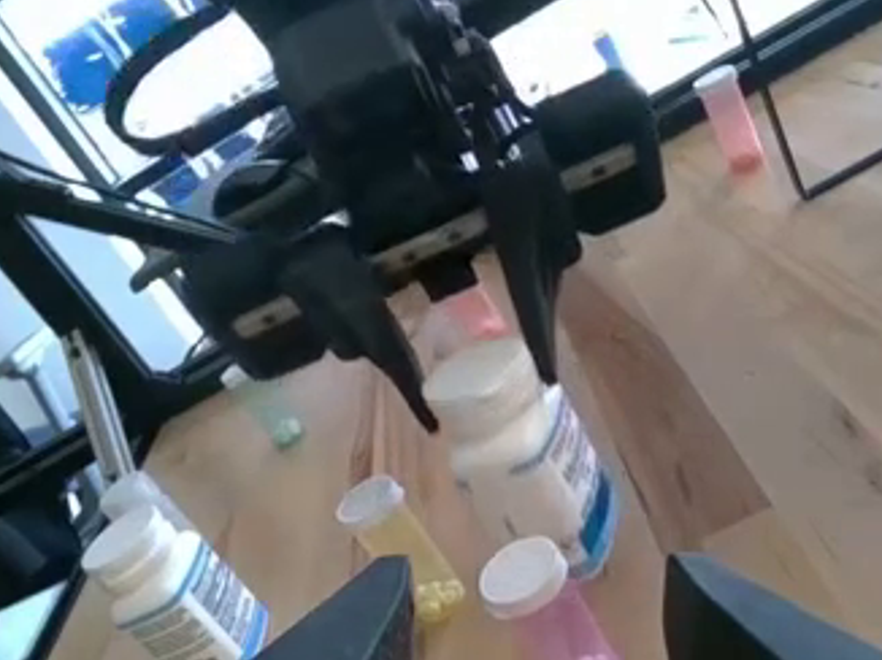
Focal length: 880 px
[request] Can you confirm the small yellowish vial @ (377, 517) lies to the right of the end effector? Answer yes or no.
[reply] no
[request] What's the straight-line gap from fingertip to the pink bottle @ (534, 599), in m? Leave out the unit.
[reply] 0.145
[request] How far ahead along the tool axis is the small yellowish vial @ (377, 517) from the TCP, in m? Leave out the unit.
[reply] 0.206
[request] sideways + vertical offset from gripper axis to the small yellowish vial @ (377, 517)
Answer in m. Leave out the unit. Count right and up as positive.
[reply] (-0.046, -0.089)
